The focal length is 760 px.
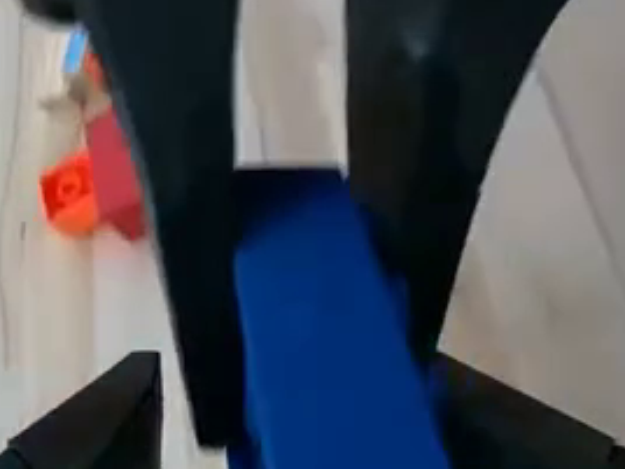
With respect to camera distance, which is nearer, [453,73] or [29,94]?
[453,73]

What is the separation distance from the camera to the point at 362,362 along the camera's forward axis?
0.09 metres

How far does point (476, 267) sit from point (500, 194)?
31 mm

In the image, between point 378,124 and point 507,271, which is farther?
point 507,271

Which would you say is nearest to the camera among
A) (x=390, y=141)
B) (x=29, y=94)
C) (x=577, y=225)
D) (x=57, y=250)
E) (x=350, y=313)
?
(x=350, y=313)

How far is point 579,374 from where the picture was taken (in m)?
0.27

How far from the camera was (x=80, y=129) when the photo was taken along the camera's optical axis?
411 millimetres

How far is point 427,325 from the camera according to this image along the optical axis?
11.1 centimetres

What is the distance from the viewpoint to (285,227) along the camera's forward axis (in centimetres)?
10.6

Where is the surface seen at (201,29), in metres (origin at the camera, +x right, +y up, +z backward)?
(-0.014, 0.025, -0.092)

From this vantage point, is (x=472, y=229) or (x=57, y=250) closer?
(x=472, y=229)

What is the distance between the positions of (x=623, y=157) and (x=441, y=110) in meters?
0.22

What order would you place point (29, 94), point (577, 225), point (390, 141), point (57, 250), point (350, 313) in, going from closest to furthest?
point (350, 313) → point (390, 141) → point (577, 225) → point (57, 250) → point (29, 94)

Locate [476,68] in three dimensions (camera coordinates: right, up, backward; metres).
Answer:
(0.021, 0.022, -0.104)

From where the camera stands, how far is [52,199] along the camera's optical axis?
369 mm

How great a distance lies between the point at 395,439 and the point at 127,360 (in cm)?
3.9

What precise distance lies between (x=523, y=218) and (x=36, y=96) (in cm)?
27.8

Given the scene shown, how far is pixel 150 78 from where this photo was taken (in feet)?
0.30

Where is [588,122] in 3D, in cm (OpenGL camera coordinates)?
(10.6, 4.3, -31.1)

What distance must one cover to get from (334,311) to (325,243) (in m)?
0.01

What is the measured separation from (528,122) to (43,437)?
0.28 meters

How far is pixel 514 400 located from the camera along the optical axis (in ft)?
0.29

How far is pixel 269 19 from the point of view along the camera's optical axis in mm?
395
